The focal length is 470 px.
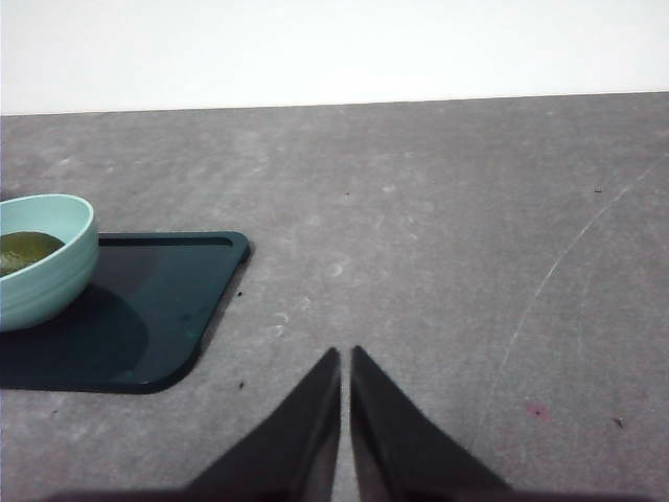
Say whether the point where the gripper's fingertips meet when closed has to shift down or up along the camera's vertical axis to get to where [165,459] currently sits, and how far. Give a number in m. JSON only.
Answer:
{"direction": "down", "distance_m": 0.073}

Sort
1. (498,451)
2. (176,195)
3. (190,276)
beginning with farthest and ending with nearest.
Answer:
1. (176,195)
2. (190,276)
3. (498,451)

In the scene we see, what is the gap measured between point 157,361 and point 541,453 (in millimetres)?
212

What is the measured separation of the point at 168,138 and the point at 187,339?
40.6 centimetres

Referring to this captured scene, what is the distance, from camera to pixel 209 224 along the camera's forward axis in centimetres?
42.1

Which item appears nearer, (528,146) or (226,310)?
(226,310)

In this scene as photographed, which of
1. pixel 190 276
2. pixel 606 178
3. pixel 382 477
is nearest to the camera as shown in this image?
pixel 382 477

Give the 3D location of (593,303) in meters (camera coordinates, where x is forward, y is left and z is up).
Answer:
(0.295, -0.156, -0.034)

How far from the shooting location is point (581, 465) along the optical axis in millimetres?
211

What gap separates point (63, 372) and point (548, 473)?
0.267m

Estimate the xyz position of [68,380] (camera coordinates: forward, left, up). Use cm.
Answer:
(27.3, 15.8, -7.5)

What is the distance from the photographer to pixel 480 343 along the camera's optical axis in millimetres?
276

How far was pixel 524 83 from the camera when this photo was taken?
0.623 m

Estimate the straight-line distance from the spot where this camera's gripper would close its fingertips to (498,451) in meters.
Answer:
0.136

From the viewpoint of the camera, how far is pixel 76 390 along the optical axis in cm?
27.3

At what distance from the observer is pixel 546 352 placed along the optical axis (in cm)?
26.6

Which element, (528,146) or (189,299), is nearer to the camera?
(189,299)

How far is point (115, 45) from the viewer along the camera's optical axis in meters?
0.674

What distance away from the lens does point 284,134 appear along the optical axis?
59.7cm

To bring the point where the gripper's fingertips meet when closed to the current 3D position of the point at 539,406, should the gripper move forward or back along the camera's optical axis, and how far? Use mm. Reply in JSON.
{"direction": "forward", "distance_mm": 115}

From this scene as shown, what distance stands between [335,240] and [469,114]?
0.320m

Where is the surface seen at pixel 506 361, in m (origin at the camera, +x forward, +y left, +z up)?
(0.264, -0.091, -0.062)

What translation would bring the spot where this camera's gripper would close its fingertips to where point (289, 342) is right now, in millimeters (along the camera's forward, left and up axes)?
(167, 34, -28)

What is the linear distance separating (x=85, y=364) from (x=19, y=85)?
2.135ft

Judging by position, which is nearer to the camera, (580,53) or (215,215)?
(215,215)

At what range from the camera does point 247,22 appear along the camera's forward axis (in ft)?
2.070

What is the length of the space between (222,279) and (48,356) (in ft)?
0.377
